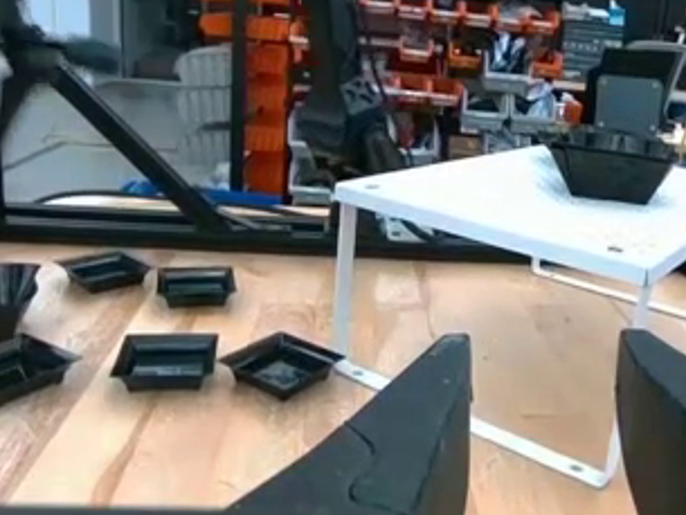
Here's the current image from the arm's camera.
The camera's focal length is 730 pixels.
How far is the spot at (529, 1) from me, looking through this camera?
A) 213.3 cm B) 459.1 cm
A
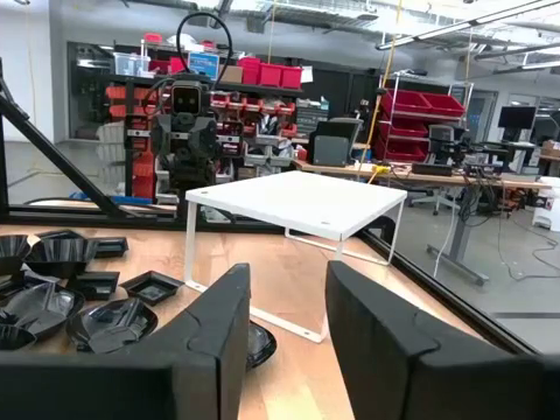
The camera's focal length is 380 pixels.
How far is the spot at (387, 29) from me, looking through this camera?
A) 474.0 cm B) 714.2 cm
A
